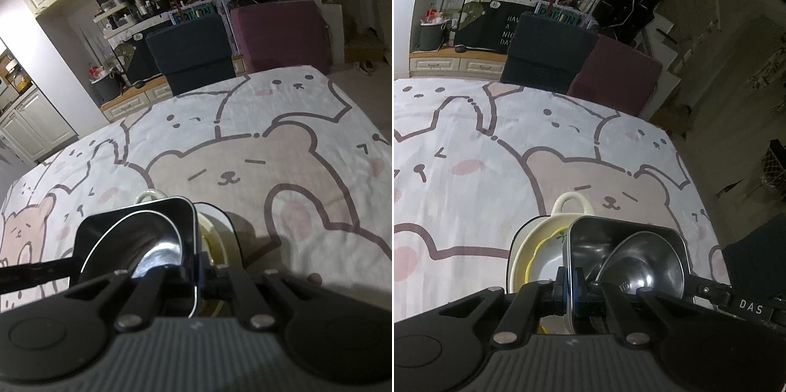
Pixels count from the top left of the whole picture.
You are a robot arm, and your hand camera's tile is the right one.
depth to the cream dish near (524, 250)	21.9 cm
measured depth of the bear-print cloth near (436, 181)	27.6 cm
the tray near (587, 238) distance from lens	18.6 cm
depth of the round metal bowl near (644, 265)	20.3 cm
